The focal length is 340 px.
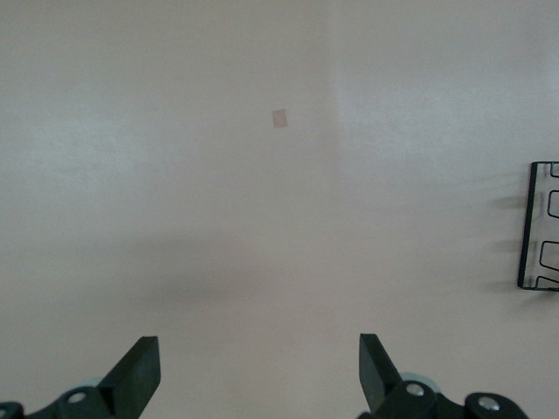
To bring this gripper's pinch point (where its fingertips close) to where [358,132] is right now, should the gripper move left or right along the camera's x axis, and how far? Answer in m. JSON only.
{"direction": "right", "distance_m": 0.141}

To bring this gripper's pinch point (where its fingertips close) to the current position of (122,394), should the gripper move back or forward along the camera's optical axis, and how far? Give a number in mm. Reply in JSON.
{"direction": "back", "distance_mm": 47}

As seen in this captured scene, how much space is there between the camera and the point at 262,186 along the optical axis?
23.45 inches

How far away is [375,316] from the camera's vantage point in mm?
616

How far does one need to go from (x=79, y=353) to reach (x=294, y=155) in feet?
1.807

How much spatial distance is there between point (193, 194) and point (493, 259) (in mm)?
546

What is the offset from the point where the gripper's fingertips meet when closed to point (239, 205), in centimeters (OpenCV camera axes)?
(-6.5, -7.6, 43.6)

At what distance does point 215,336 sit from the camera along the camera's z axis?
62.9cm

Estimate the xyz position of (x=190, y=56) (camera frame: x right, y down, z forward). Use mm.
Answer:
(-156, -268, 573)

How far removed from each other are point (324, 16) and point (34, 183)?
1.929ft

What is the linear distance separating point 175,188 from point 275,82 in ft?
0.832

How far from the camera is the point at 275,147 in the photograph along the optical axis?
587mm

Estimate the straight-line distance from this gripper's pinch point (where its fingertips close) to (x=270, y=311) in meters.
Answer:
0.471

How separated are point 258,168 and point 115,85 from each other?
0.938 feet

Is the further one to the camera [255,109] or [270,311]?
[270,311]

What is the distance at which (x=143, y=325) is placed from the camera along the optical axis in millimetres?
630

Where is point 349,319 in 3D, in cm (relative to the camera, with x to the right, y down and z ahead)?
(12.4, 19.4, 61.8)

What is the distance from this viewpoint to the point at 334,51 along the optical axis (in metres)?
0.567

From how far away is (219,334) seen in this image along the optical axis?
0.628 metres

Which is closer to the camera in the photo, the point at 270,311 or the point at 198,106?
the point at 198,106

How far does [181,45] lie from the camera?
572 millimetres

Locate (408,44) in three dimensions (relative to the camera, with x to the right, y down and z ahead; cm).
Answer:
(21.1, -28.2, 56.2)

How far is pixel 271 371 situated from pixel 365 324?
198 mm

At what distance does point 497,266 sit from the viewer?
23.65 inches
